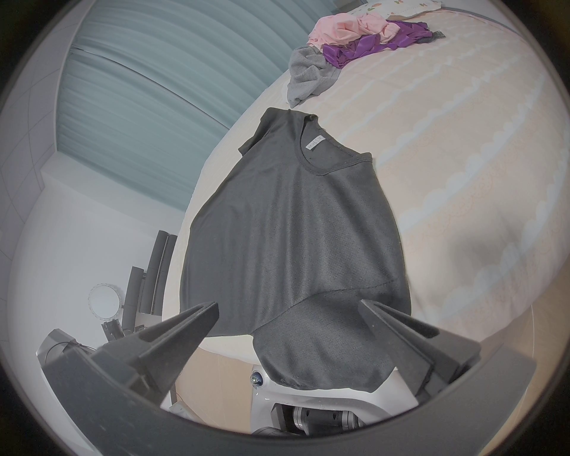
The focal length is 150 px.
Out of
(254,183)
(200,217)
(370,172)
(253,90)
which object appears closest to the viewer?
(370,172)

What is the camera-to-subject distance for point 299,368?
4.80 inches

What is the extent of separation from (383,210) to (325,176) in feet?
0.287

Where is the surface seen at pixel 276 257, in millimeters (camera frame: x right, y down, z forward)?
(-12, 40, 198)

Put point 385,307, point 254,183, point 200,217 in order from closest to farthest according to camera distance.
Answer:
point 385,307 → point 254,183 → point 200,217

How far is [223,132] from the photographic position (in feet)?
4.677

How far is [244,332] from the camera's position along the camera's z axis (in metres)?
0.186

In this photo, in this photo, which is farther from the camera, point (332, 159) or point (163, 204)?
point (163, 204)

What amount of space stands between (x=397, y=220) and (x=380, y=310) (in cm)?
8.5

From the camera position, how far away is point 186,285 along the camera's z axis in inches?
16.83

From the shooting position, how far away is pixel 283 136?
0.313 m

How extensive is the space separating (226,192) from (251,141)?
0.164m

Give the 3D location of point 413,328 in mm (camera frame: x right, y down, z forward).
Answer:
(59, 47, 50)

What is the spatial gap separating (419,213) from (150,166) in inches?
100.37

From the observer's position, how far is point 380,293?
10.6 centimetres

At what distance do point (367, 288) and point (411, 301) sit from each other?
1.45 inches

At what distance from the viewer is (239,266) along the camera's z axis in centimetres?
25.0

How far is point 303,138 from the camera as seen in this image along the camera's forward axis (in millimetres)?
255

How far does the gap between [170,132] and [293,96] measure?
1.772 meters

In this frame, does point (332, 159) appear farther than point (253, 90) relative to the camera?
No

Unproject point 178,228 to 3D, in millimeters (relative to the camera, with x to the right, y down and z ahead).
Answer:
(-1778, 23, 2235)

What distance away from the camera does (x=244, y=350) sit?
18.4cm

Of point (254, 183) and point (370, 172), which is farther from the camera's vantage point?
point (254, 183)
